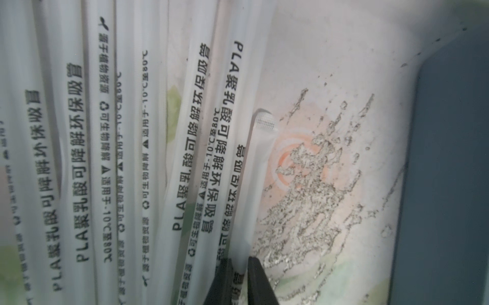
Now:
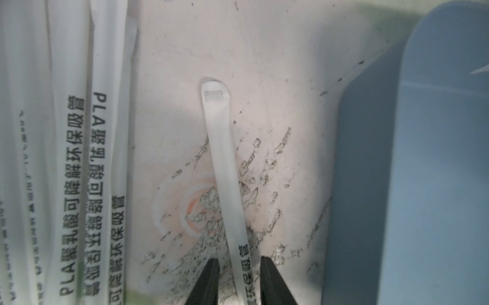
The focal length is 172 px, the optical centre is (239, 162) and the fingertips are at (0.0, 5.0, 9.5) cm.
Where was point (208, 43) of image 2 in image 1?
[307, 9]
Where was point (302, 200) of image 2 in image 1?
[380, 164]
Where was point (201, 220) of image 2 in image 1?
[290, 173]
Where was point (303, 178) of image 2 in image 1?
[382, 143]
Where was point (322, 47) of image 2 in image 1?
[405, 22]
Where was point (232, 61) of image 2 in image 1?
[327, 27]
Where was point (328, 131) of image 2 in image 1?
[406, 100]
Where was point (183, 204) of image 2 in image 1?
[275, 157]
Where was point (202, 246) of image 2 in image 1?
[289, 199]
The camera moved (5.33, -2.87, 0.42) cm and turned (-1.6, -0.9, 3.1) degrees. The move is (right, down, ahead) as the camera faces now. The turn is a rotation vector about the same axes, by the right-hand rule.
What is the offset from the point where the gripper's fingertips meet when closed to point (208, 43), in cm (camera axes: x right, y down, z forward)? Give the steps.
Same point in image 1: (307, 9)
Lens distortion: small
Without the rotation = (307, 9) rotated by (1.6, 0.9, -3.1) degrees = (303, -4)
Shift in x = 303 - 208 = 95 px
Pixels from centre = 303 - 239 = 64 px
Depth = (focal length * move right - pixels from centre * move ahead) / shift = (172 * 5.33 - 64 * 0.42) / 95 = (916.76 - 26.88) / 95 = 889.88 / 95 = 9.4 cm
Right of the camera ≈ -1.7 cm
Down from the camera ≈ -6.1 cm
From the fingertips = (right, down, depth) - fingertips = (-1.7, -6.1, 9.4) - (0.0, 5.0, 9.5) = (-1.7, -11.1, -0.1) cm
Between the fingers? no
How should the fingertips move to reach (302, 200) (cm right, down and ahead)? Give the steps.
Same point in image 1: (380, 164)
Lens distortion: small
Without the rotation = (380, 164) rotated by (1.6, 0.9, -3.1) degrees = (384, 151)
Shift in x = 384 - 302 = 82 px
Pixels from centre = 384 - 239 = 145 px
Depth = (focal length * move right - pixels from centre * move ahead) / shift = (172 * 5.33 - 145 * 0.42) / 82 = (916.76 - 60.9) / 82 = 855.86 / 82 = 10.4 cm
Right of the camera = (x - centre x) * depth / focal length = (302 - 239) * 10.4 / 172 = 3.8 cm
Down from the camera = (y - centre y) * depth / focal length = (200 - 162) * 10.4 / 172 = 2.3 cm
From the fingertips = (right, down, depth) - fingertips = (3.8, 2.3, 10.4) - (0.0, 5.0, 9.5) = (3.8, -2.7, 0.9) cm
Between the fingers? no
